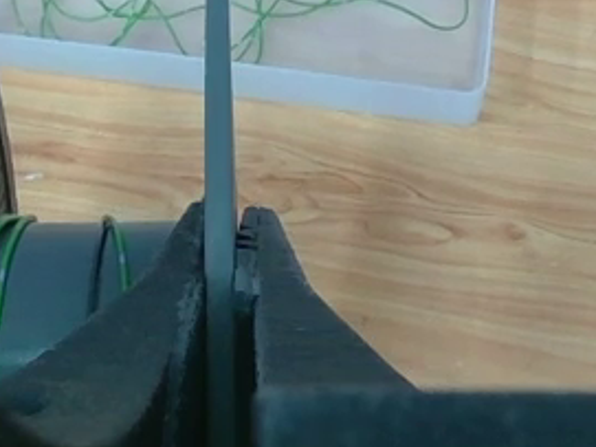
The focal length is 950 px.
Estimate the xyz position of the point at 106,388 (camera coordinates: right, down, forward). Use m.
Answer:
(-0.016, 0.013, 0.080)

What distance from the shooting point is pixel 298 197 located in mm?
504

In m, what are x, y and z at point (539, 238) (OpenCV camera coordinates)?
(0.122, 0.007, 0.485)

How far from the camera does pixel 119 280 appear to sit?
0.576 feet

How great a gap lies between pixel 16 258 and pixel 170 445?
11.3 centimetres

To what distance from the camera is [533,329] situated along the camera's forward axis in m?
0.478

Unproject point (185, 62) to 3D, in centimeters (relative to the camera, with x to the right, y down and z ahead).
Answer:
(-5.6, -8.1, 47.0)

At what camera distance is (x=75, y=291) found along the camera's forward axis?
6.79 inches

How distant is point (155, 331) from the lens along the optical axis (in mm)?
95

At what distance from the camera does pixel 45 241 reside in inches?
6.97

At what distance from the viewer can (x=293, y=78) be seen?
0.466 m

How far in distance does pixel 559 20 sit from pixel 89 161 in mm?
268

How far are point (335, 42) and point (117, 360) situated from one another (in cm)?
44.2

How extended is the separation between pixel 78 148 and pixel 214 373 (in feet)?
1.458

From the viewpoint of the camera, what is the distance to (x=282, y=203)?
504 millimetres

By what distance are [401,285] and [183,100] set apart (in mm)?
155

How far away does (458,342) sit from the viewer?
1.581 feet
